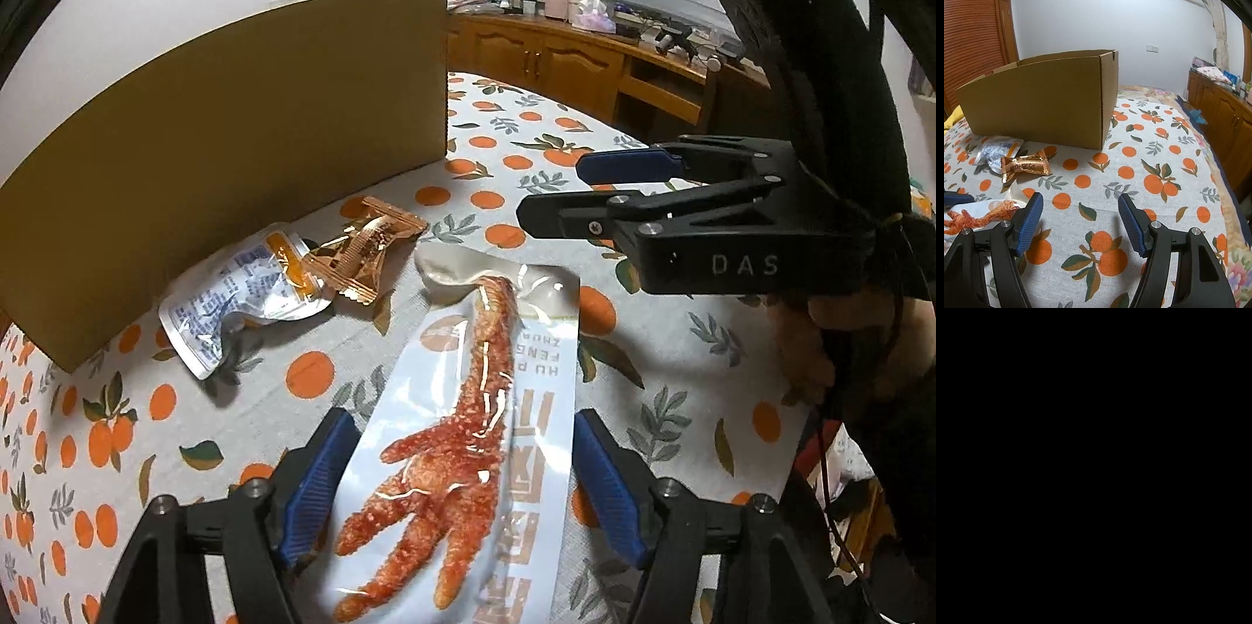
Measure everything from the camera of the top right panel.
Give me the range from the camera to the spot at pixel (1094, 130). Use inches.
7.0
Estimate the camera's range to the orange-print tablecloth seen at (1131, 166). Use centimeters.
17.9
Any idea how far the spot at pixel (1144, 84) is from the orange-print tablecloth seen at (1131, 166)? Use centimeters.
204.5
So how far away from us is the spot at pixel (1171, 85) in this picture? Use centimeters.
176.2
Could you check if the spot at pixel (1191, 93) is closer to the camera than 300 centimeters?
Yes.
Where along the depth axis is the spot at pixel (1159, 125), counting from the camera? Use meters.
0.251
